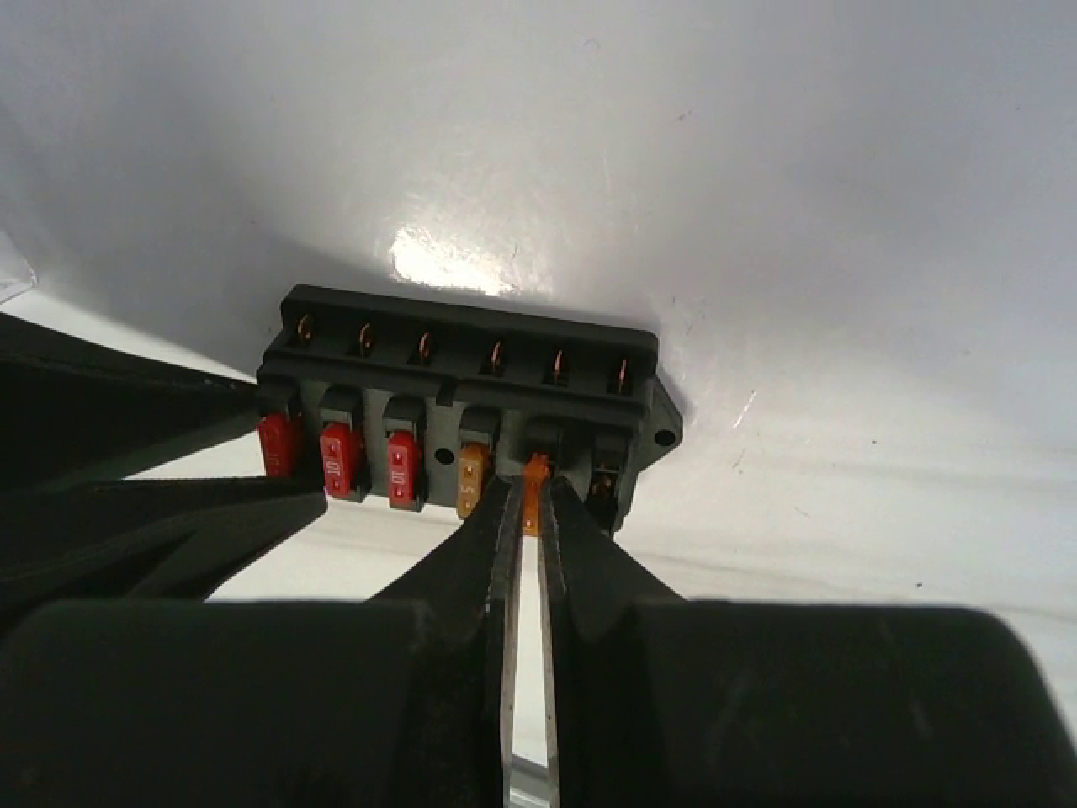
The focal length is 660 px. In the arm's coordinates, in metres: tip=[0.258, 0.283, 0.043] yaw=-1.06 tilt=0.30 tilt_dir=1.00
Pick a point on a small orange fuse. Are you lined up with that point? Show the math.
Small orange fuse: pixel (535, 470)
Going straight down, the gripper lands at: (523, 468)
Error right in the image ≈ 0.005 m
Error up in the image ≈ 0.006 m
Image right, in the arm's axes = (cos(yaw), sin(yaw)) = (cos(-1.06), sin(-1.06)) = (0.489, -0.872)
Image up, in the arm's axes = (-sin(yaw), cos(yaw)) = (0.872, 0.489)
Move = error right * image right + error up * image up = 0.005 * (0.489, -0.872) + 0.006 * (0.872, 0.489) = (0.008, -0.001) m
New position = tip + move = (0.258, 0.283) + (0.008, -0.001) = (0.266, 0.282) m
Distance to move = sqrt(0.008^2 + (-0.001)^2) = 0.008 m
Lined up (within 0.02 m)? 0.008 < 0.02, so yes
